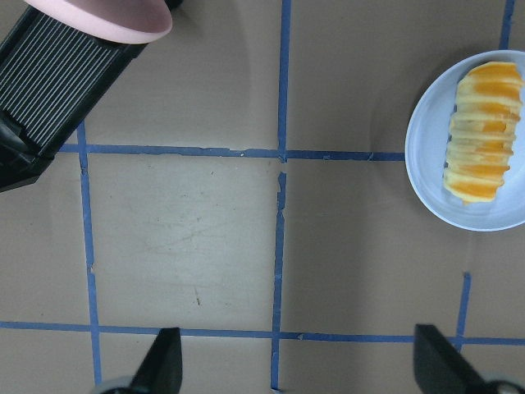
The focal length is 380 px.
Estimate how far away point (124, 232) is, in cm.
47.4
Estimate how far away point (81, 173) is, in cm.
45.9
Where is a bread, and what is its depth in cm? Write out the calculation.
Pixel: (481, 135)
Edges: (467, 203), (497, 61)
Size in pixels = √((497 - 467)² + (203 - 61)²) = 145 px
Actual size ≈ 15.1 cm
Depth = focal length · actual size / size in pixels = 380 · 15.1 / 145 = 39.6 cm
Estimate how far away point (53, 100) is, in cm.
41.6
